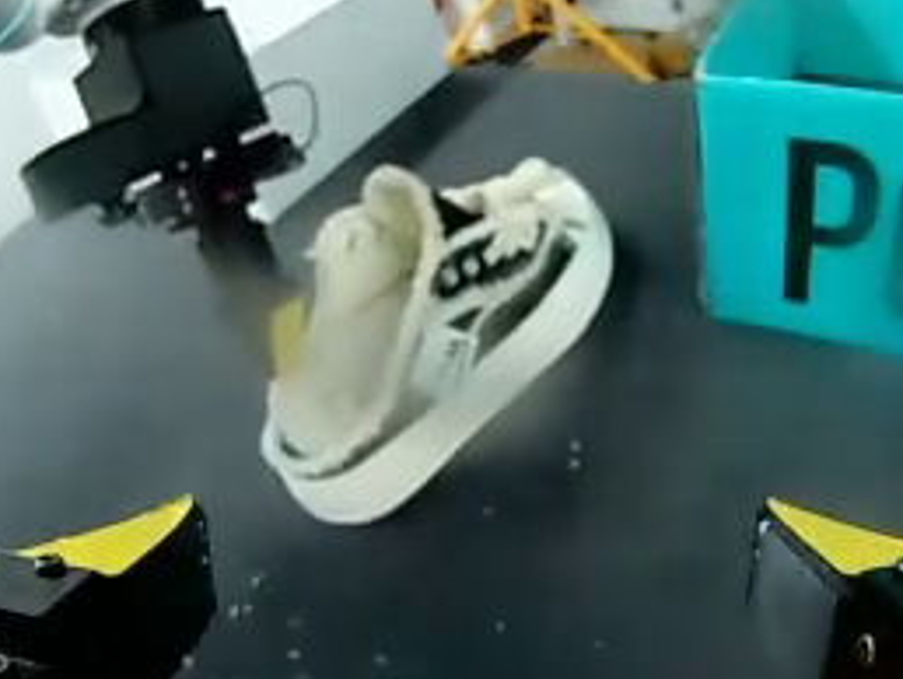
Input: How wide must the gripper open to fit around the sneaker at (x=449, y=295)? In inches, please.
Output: 5 in
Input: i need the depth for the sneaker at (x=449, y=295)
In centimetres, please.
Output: 37 cm
